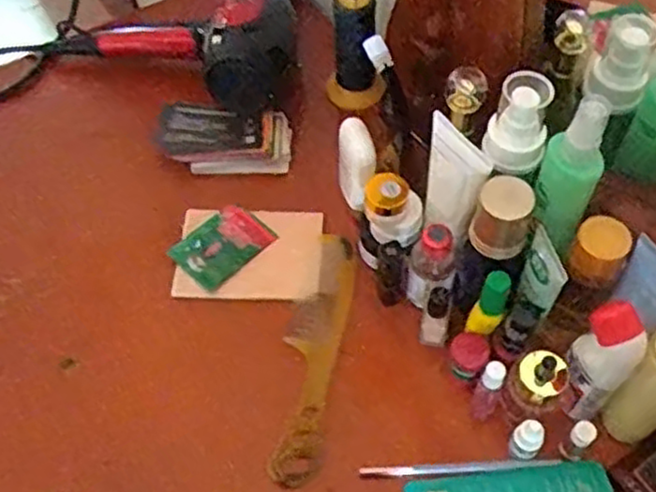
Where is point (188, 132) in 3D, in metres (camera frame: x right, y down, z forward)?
(-0.129, -0.105, 0.690)

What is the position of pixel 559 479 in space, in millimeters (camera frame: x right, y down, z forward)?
(165, 167, 515)

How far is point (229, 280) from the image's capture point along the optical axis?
0.623m

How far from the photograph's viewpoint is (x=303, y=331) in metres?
0.610

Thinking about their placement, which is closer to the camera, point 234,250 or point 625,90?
point 625,90

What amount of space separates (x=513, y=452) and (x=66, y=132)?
0.550m

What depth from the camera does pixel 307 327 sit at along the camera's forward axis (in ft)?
2.003

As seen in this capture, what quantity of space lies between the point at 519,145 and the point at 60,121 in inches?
19.51

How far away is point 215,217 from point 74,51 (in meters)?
0.258

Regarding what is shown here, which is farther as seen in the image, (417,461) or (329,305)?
(329,305)

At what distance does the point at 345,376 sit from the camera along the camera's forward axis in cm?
58.3

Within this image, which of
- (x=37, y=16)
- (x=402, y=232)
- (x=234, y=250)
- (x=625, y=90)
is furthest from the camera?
(x=37, y=16)

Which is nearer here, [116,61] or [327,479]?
[327,479]

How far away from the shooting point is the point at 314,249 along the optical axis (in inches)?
24.79

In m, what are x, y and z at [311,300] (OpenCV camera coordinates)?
(-0.014, 0.046, 0.617)

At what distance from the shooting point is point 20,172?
2.609ft

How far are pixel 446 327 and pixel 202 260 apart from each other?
0.700ft

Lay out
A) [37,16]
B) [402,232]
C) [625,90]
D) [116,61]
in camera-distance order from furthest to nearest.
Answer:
[37,16] > [116,61] > [402,232] > [625,90]

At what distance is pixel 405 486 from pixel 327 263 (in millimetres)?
194

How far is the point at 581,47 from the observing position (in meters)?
0.564

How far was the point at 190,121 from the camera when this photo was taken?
2.243ft

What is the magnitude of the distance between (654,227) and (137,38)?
0.517 meters

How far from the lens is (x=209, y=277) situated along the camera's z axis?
0.629 metres
